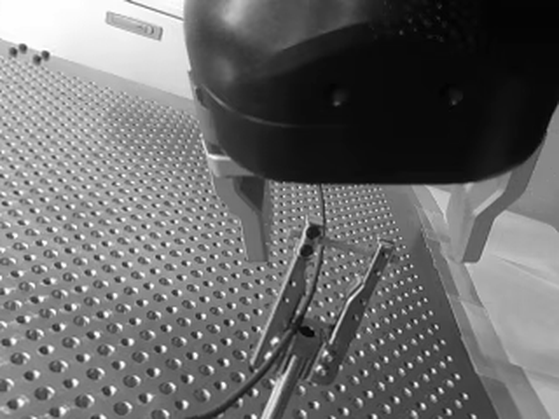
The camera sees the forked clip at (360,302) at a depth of 18.3 cm.
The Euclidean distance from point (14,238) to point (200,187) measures 19.8 cm.
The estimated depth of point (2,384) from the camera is 28.5 cm.
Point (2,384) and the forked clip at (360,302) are 20.8 cm apart.
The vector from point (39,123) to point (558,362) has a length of 56.1 cm.
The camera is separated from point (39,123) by 57.1 cm.
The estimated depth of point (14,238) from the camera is 39.1 cm.
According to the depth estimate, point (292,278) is 17.5 cm from the camera.
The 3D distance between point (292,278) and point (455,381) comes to 27.7 cm.
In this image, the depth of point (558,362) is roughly 47.0 cm.
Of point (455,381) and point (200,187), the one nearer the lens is point (455,381).
